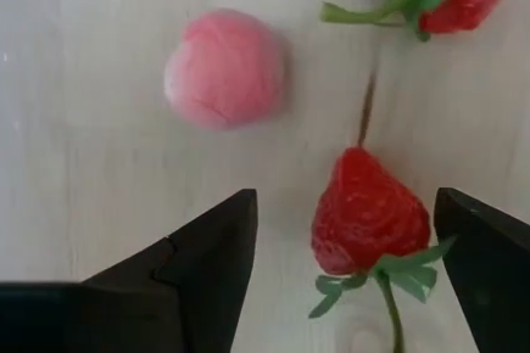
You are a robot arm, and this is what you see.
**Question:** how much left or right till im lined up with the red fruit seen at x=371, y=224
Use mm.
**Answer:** Maybe 6 mm right.

